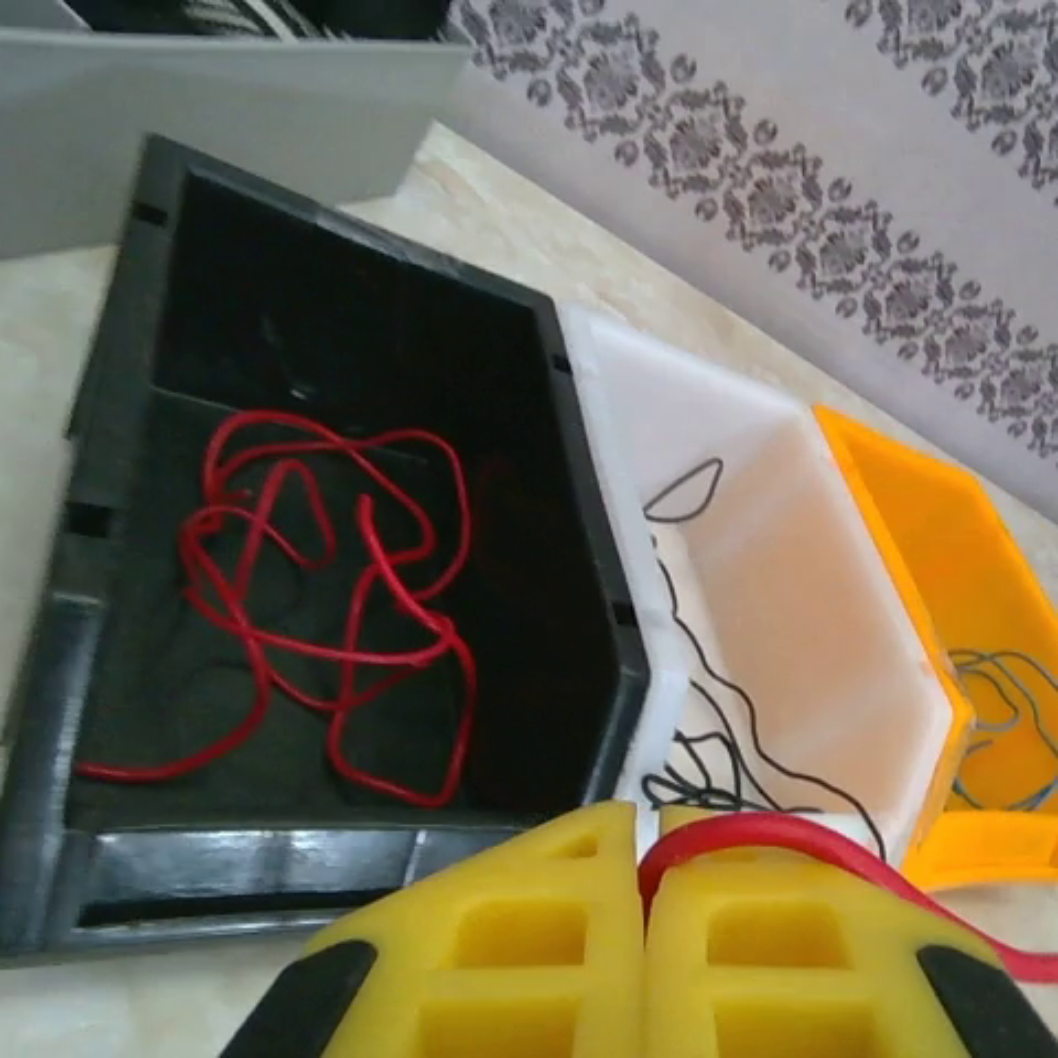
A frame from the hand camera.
Any idea how wide the black plastic bin near (x=252, y=298) is? Answer in centimeters.
Roughly 11.8cm
Which one is farther, camera-wise: the black plastic bin near (x=252, y=298) or the yellow bin near (x=973, y=596)?
The yellow bin
What depth would a depth sensor at the camera report for the grey compartment box? Answer in centimeters.
Roughly 22.7cm
